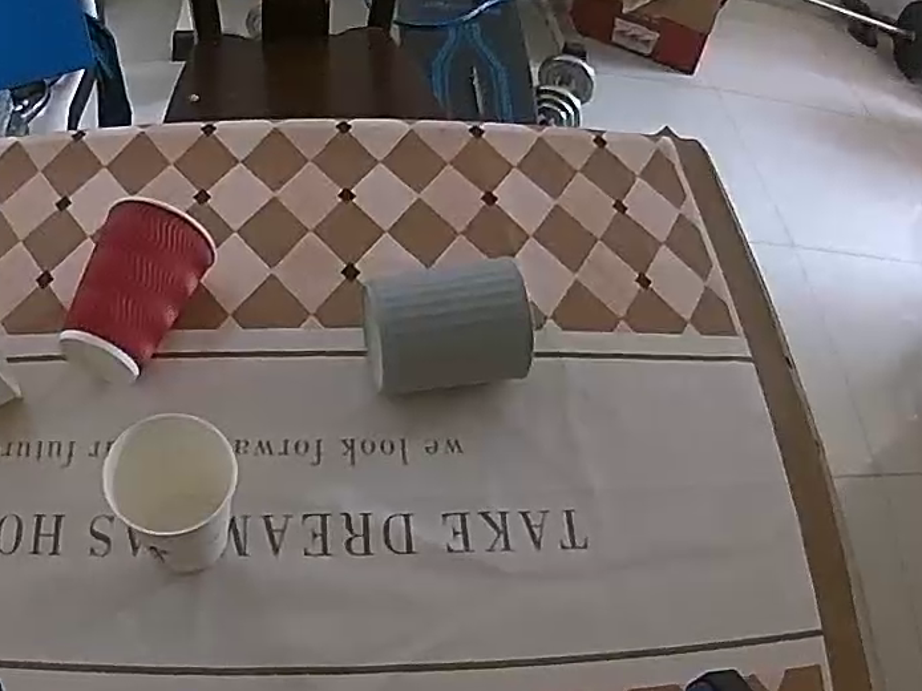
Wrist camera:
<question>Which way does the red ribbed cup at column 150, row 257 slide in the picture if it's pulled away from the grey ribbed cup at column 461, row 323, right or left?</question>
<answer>left</answer>
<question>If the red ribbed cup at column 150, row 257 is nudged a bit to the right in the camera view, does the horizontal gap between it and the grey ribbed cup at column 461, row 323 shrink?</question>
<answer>yes</answer>
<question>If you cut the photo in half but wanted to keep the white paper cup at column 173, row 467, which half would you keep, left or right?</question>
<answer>left</answer>
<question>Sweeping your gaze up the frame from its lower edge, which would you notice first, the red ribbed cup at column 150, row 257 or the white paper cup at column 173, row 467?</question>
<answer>the white paper cup</answer>
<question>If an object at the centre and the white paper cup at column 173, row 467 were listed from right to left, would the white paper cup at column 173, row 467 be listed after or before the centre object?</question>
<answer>after</answer>
